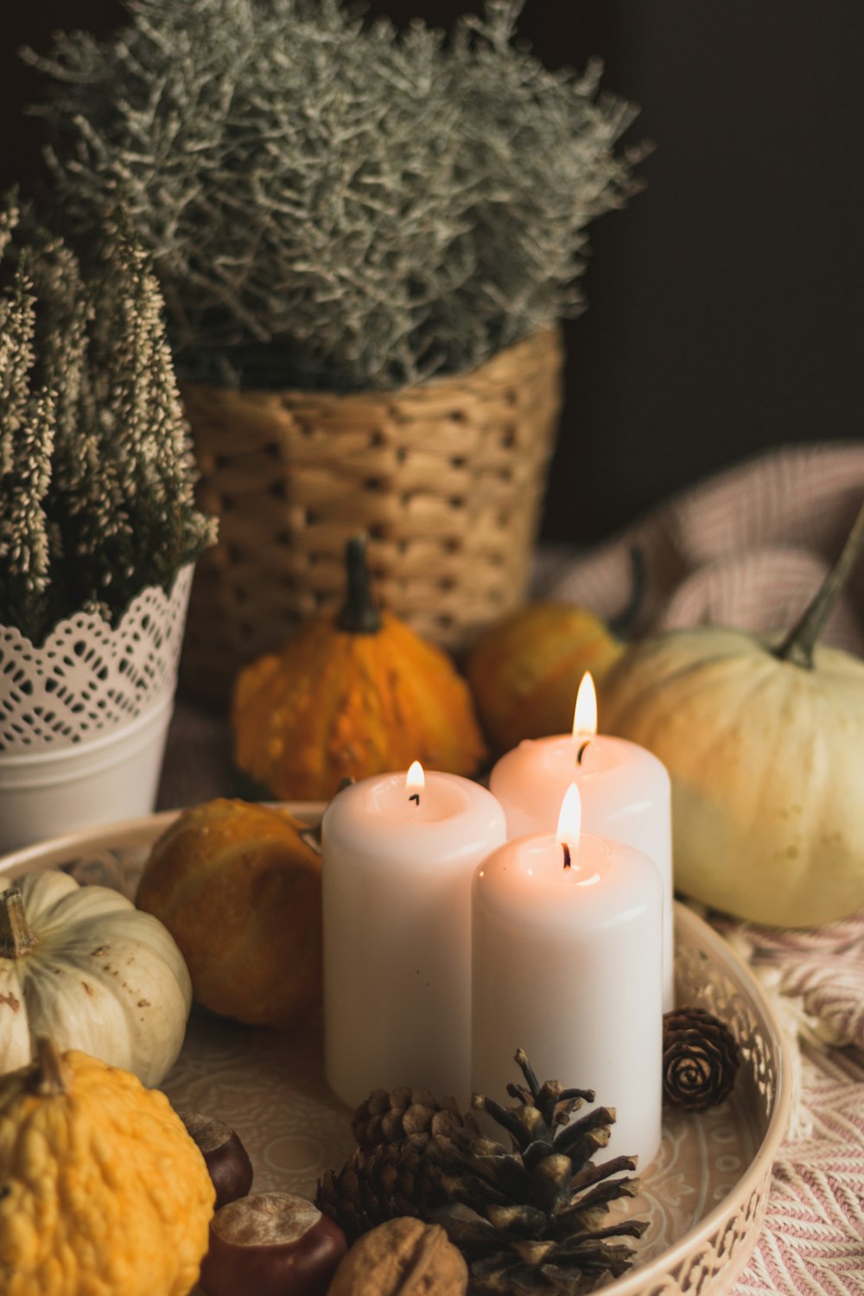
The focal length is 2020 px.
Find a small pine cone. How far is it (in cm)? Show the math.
Pixel: (409, 1121)
Edge pixels: (354, 1119), (475, 1125)
Apparent size = sqrt((475 - 354)^2 + (1125 - 1119)^2) = 121 px
Real size: about 3.6 cm
Distance = focal length * real size / apparent size = 2020 * 3.6 / 121 = 60.1 cm
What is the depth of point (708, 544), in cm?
99.6
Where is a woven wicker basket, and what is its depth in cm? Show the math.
Pixel: (376, 485)
Edge pixels: (194, 581), (555, 425)
Apparent size = sqrt((555 - 194)^2 + (581 - 425)^2) = 393 px
Real size: about 16.8 cm
Distance = focal length * real size / apparent size = 2020 * 16.8 / 393 = 86.4 cm
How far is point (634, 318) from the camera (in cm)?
110.7
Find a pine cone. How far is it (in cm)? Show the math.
Pixel: (393, 1160)
Edge pixels: (339, 1226), (444, 1098)
Apparent size = sqrt((444 - 339)^2 + (1226 - 1098)^2) = 166 px
Real size: about 4.8 cm
Distance = focal length * real size / apparent size = 2020 * 4.8 / 166 = 58.4 cm
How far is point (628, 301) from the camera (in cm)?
110.3
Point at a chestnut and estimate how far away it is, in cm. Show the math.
Pixel: (220, 1156)
Edge pixels: (197, 1112), (243, 1197)
Apparent size = sqrt((243 - 197)^2 + (1197 - 1112)^2) = 97 px
Real size: about 2.8 cm
Distance = focal length * real size / apparent size = 2020 * 2.8 / 97 = 58.3 cm
